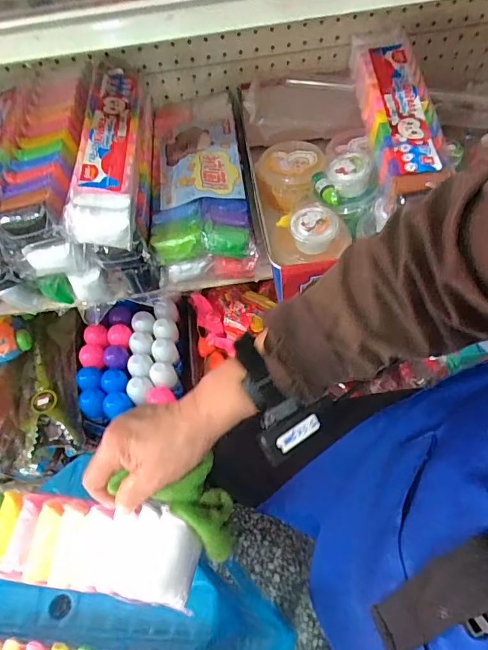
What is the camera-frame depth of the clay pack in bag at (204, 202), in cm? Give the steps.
Edges: (177, 102), (209, 285)
True size parallel to the image plane ≈ 27.7 cm
Size in pixels = √((209 − 177)² + (285 − 102)²) = 186 px
Focal length ≈ 450 px
Depth = focal length × true size ÷ size in pixels = 450 × 27.7 ÷ 186 = 67.0 cm
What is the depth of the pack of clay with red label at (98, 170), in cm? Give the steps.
Edges: (114, 68), (96, 246)
True size parallel to the image plane ≈ 22.6 cm
Size in pixels = √((114 − 96)² + (246 − 68)²) = 179 px
Depth = focal length × true size ÷ size in pixels = 450 × 22.6 ÷ 179 = 56.8 cm
